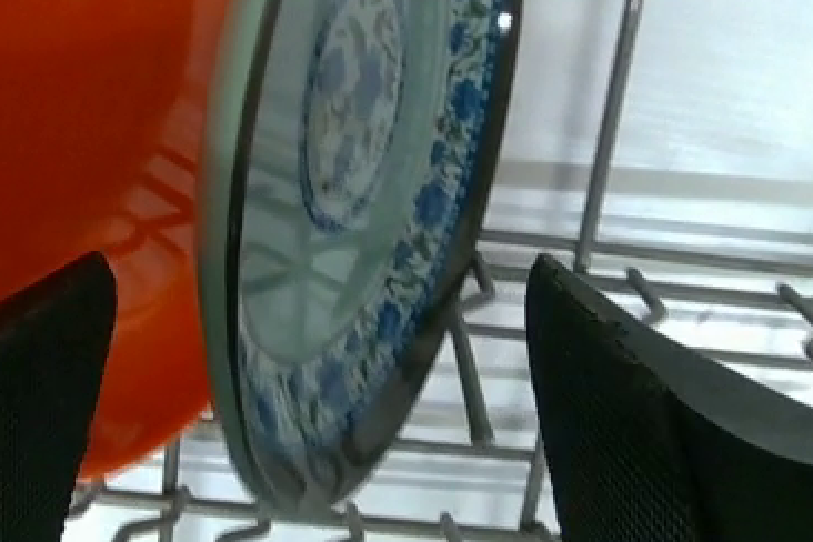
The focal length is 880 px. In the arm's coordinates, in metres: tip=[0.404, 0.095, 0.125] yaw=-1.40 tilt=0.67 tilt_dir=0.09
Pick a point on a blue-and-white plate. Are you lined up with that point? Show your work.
Blue-and-white plate: at (360, 89)
Where the gripper would land if lowered vertically: (312, 244)
Offset right in the image ≈ 0.010 m
Offset up in the image ≈ 0.027 m
Image right, in the arm's axes = (cos(yaw), sin(yaw)) = (cos(-1.40), sin(-1.40)) = (0.170, -0.985)
Image up, in the arm's axes = (-sin(yaw), cos(yaw)) = (0.985, 0.170)
Move = offset right · image right + offset up · image up = 0.010 · (0.170, -0.985) + 0.027 · (0.985, 0.170) = (0.028, -0.005) m
Goal = tip + move = (0.404, 0.095) + (0.028, -0.005) = (0.432, 0.090) m
Length of the move = √(0.028² + (-0.005)²) = 0.028 m
Lined up (within 0.02 m)? 0.028 ≥ 0.02, so no
